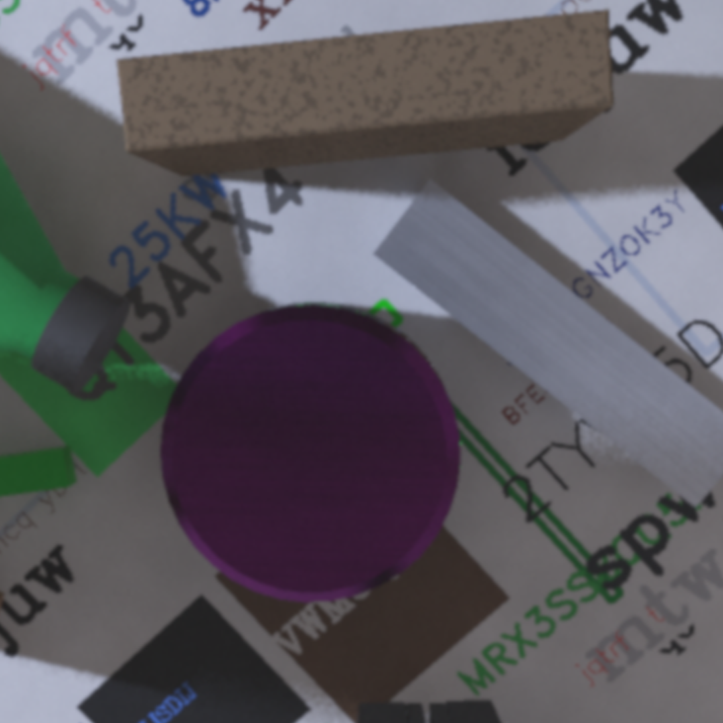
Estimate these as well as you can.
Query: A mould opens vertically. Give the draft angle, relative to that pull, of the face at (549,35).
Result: 90 degrees
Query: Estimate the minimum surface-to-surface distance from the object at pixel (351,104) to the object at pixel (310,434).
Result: 0.04 m
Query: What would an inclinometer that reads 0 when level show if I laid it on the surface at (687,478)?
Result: 0 degrees
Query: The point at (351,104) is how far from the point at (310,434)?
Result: 0.09 m
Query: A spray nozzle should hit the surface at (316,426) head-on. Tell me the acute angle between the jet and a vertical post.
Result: 0 degrees
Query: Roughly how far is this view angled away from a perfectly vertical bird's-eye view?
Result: 5 degrees
